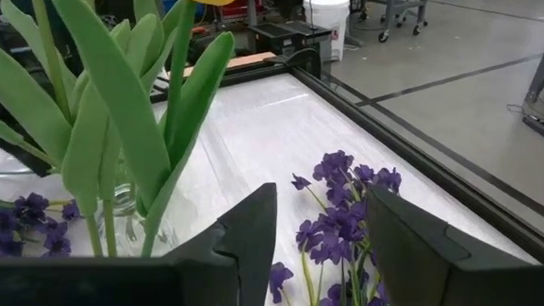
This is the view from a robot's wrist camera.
Query: From the wrist camera, does the green stem @ (55, 75) show up left or right of the gripper? Tell me briefly.
Result: Left, judging by the image.
Query: What depth would a depth sensor at the camera report for the green stem @ (55, 75), in inches? Tell me briefly.
Result: Around 5.8 inches.
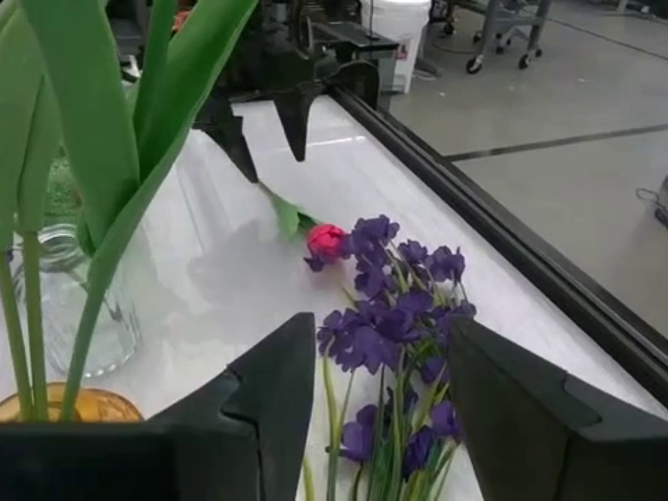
Query: From the wrist camera, does the green stem @ (0, 259) show up left or right of the gripper? Tell me briefly.
Result: Left, judging by the image.
Query: What depth would a depth sensor at the camera report for the green stem @ (0, 259), in inches? Tell me briefly.
Result: Around 5.9 inches.
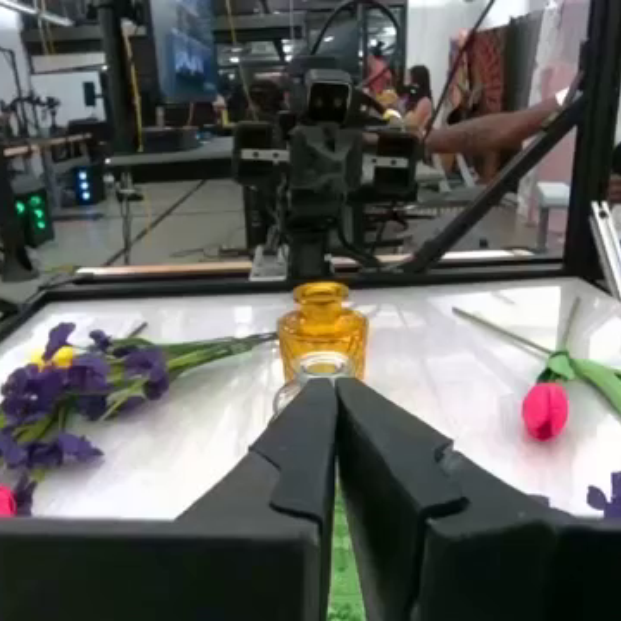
Query: From the wrist camera, does the pink tulip @ (545, 406) show up left or right of the gripper? Tell me briefly.
Result: Right, judging by the image.
Query: What depth would a depth sensor at the camera report for the pink tulip @ (545, 406), in inches? Tell me briefly.
Result: Around 15.8 inches.
